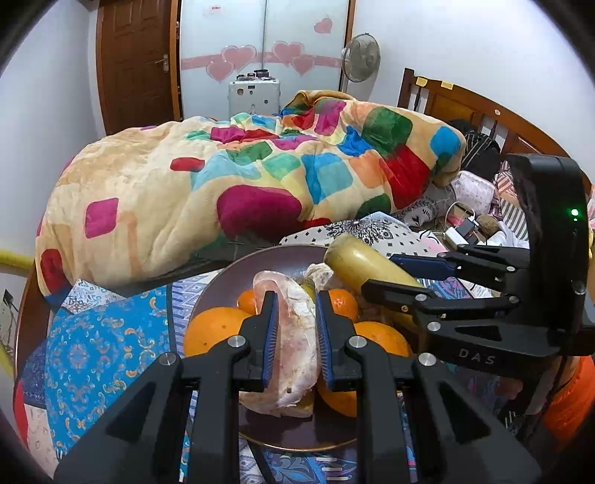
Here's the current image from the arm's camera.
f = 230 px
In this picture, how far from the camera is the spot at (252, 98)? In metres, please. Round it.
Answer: 1.33
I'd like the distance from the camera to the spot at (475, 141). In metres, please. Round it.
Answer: 0.75
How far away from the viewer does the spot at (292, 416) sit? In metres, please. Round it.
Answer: 0.13
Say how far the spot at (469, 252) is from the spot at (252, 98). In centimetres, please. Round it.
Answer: 160
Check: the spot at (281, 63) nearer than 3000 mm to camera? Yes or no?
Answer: Yes.
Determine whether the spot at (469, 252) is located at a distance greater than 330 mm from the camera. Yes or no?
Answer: No.
